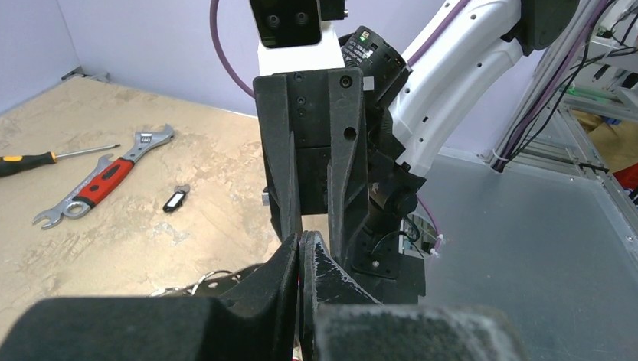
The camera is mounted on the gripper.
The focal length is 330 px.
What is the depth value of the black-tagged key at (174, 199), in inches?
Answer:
21.1 inches.
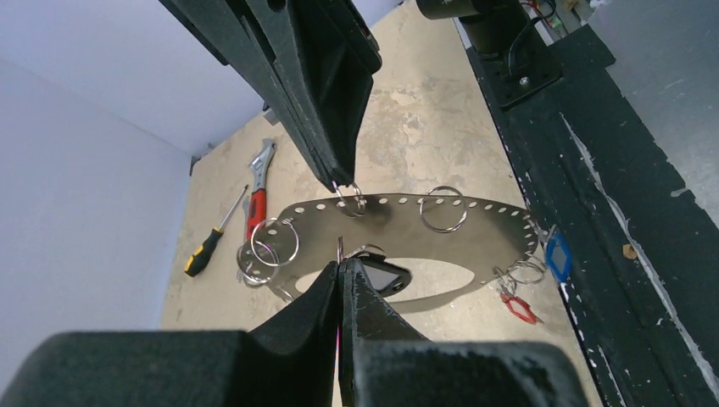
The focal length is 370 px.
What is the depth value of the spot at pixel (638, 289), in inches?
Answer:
10.6 inches.
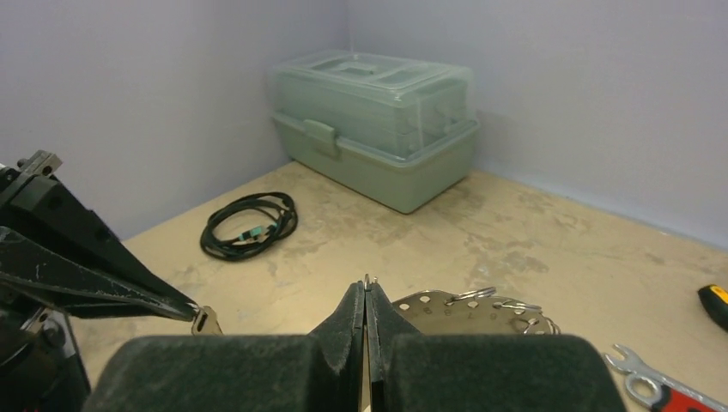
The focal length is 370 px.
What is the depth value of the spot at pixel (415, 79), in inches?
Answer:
23.4 inches.
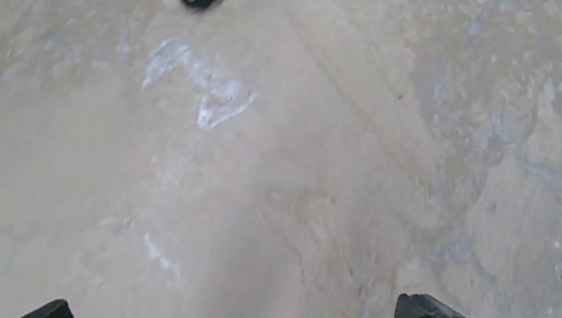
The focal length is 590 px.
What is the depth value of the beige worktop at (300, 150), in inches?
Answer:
11.1 inches.
